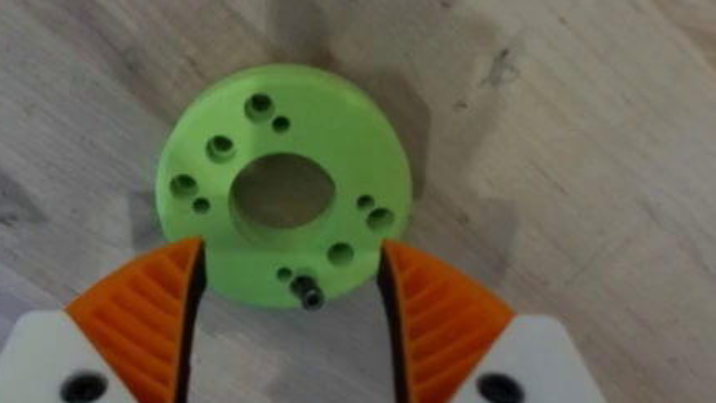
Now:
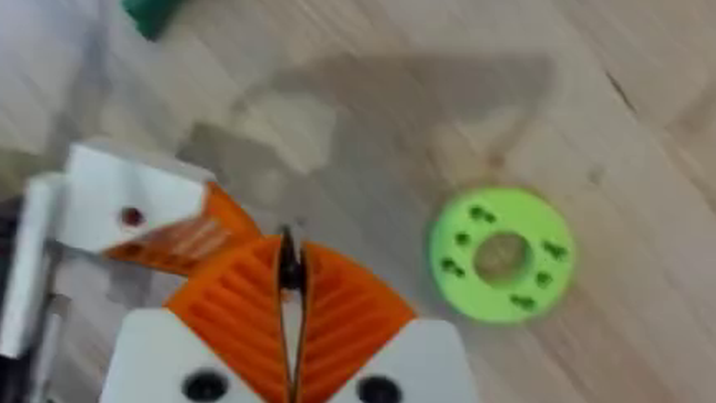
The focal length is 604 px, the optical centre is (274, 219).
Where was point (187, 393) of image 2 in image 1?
on the gripper
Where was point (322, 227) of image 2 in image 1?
[45, 225]
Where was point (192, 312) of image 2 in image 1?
on the gripper
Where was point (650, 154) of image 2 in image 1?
out of view
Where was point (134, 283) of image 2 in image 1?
out of view
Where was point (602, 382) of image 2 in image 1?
hidden
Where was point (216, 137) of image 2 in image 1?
out of view
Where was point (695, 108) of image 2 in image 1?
out of view
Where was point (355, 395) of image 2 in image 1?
on the gripper
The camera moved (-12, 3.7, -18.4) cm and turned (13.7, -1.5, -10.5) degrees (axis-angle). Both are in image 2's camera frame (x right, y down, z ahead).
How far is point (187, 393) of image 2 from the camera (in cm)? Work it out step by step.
In image 1: it moves with the camera, so can't triangulate
Depth by eye ≈ 11.6 cm
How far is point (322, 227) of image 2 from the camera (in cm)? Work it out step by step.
In image 1: (45, 225)
Lens distortion: small
Without the rotation = (45, 225) rotated by (-13.7, 1.5, 10.5) degrees = (47, 329)
Parallax in x = 47 - 322 = -275 px
Pixels from centre = 47 - 274 = -227 px
Depth = (focal length * move right - pixels from centre * move ahead) / parallax = (604 * (-12) - (-227) * (-18.4)) / (-275) = (-7248 - 4176.8) / (-275) = -11424.8 / (-275) = 41.5 cm
